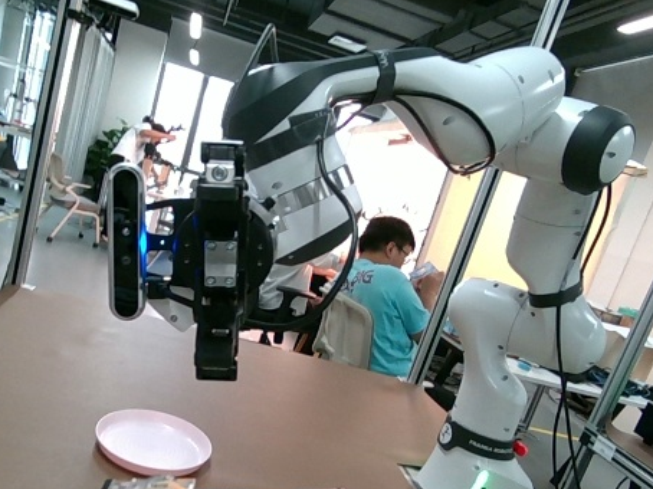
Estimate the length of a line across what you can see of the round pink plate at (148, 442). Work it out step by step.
Real span ≈ 17.7 cm
Edges: (98, 440), (210, 444)
Apparent span = sqrt((210 - 98)^2 + (444 - 440)^2) = 112 px
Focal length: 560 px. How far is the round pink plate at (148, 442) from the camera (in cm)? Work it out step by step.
Depth = focal length * real span / apparent span = 560 * 17.7 / 112 = 88.5 cm
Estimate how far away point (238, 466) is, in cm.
90.7
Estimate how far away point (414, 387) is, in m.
1.653
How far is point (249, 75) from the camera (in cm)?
52.6
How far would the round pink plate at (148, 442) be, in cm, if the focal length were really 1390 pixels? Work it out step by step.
Depth = focal length * real span / apparent span = 1390 * 17.7 / 112 = 219.7 cm
